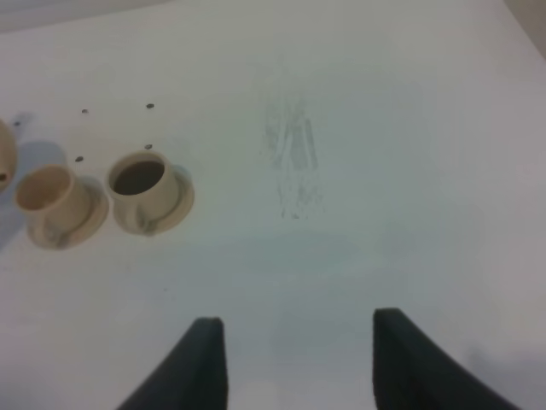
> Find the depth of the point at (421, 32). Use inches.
Estimated at 23.2 inches.
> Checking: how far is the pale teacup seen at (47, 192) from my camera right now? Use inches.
18.6 inches, roughly.
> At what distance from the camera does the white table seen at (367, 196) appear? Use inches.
Depth: 17.8 inches.
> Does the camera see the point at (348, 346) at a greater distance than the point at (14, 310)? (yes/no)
No
